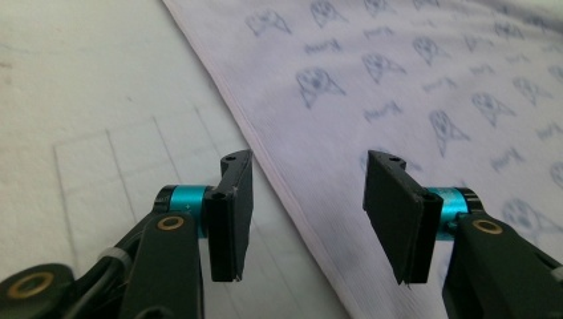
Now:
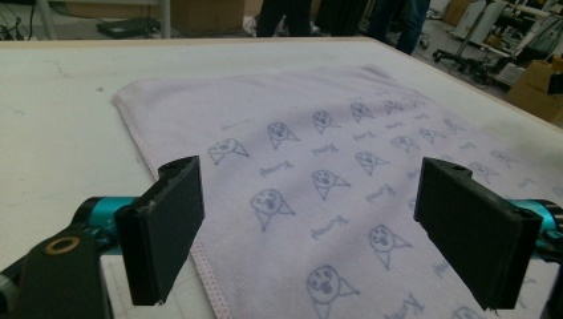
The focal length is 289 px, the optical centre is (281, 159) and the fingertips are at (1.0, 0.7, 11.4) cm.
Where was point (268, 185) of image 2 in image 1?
[314, 63]
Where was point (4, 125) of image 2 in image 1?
out of view
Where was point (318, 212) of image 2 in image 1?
[369, 93]
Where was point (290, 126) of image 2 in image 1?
[337, 7]
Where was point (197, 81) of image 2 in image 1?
out of view
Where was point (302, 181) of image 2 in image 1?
[352, 63]
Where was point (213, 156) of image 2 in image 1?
[252, 26]
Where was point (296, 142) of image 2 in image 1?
[345, 24]
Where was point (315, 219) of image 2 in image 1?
[365, 101]
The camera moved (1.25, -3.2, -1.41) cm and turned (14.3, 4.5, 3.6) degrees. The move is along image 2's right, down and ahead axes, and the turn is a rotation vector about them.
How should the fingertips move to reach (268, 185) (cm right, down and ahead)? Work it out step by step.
In image 1: (314, 63)
Lens distortion: small
Corrected for the turn = (314, 63) rotated by (-14.3, -4.5, -3.6) degrees = (286, 138)
Disparity in y = 138 - 185 = -47 px
Pixels from centre = 138 - 159 = -21 px
Depth = (focal length * move down - pixels from centre * move ahead) / disparity = (289 * (-3.2) - (-21) * (-1.41)) / (-47) = (-924.8 - 29.61) / (-47) = -954.41 / (-47) = 20.3 cm
Right of the camera = (x - centre x) * depth / focal length = (268 - 281) * 20.3 / 289 = -0.9 cm
Down from the camera = (y - centre y) * depth / focal length = (185 - 159) * 20.3 / 289 = 1.8 cm
From the fingertips = (right, down, depth) - fingertips = (-0.9, 1.8, 20.3) - (1.0, 0.7, 11.4) = (-1.9, 1.1, 8.9) cm
Between the fingers? no
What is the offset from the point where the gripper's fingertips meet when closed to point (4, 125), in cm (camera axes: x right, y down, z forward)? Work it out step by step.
In image 1: out of view, so can't triangulate
Depth ≈ 19.0 cm
Right of the camera ≈ -18.4 cm
Down from the camera ≈ -2.3 cm
From the fingertips = (right, down, depth) - fingertips = (-18.4, -2.3, 19.0) - (1.0, 0.7, 11.4) = (-19.4, -3.0, 7.6) cm
Between the fingers? no
